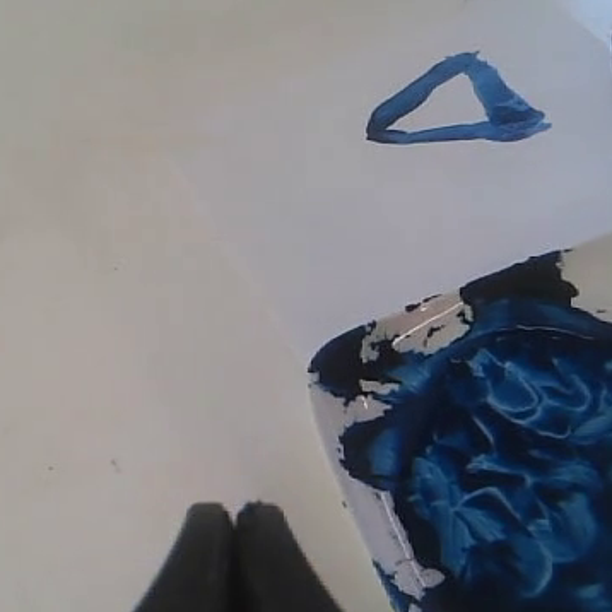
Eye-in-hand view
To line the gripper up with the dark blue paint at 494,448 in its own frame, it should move 122 millimeters to the right and 108 millimeters down.
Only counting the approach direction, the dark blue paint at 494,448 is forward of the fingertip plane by 241 millimeters.
